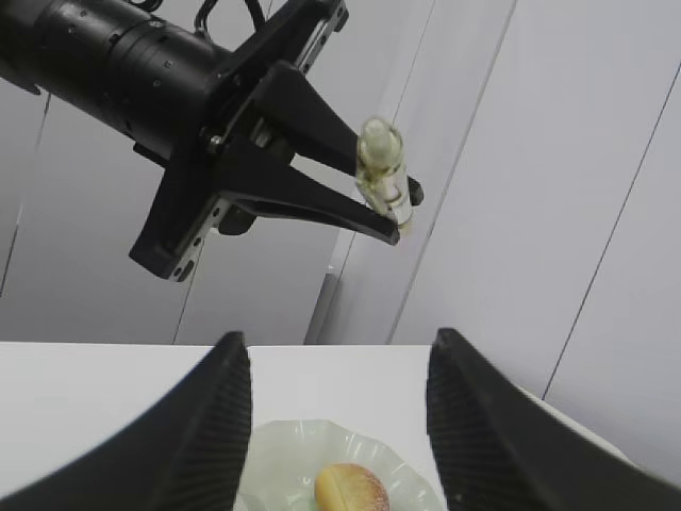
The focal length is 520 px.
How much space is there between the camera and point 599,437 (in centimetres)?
104.8

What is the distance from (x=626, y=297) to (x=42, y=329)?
4.311 feet

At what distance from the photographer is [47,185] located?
118.8 cm

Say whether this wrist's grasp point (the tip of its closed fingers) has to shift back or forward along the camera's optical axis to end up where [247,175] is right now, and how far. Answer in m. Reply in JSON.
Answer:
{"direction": "forward", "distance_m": 0.127}

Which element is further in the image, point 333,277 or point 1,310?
point 333,277

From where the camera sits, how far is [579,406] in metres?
1.09

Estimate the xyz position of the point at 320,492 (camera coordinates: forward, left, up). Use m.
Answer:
(0.524, 0.022, -0.256)

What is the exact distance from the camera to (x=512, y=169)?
1309mm

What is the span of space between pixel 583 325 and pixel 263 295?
884 millimetres

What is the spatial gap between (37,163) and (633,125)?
128.4 centimetres

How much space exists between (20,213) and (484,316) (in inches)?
43.51

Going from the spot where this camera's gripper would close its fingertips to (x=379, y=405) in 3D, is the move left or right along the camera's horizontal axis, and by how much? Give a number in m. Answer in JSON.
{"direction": "right", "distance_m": 0.062}

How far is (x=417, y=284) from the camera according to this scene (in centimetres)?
148.8

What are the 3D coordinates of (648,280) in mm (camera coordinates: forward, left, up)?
(1029, -598, -89)

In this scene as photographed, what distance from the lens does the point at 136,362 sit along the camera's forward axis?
76.6 centimetres

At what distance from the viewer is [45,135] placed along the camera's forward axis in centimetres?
115.7

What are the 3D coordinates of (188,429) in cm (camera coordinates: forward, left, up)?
(7.9, 2.3, -2.9)

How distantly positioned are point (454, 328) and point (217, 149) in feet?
3.96

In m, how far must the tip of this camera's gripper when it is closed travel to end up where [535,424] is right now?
0.05

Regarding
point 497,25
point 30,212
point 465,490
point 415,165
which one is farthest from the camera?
point 415,165

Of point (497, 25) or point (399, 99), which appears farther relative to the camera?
point (399, 99)

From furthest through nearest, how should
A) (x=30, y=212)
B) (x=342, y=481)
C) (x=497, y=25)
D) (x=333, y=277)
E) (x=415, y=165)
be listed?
1. (x=333, y=277)
2. (x=415, y=165)
3. (x=497, y=25)
4. (x=30, y=212)
5. (x=342, y=481)

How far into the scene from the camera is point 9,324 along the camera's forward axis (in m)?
1.22

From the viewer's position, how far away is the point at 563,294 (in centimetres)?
115.6

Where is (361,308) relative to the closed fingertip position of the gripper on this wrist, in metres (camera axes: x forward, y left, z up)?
(1.600, -0.063, -0.216)

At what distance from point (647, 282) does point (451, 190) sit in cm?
56.1

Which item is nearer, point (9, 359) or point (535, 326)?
point (9, 359)
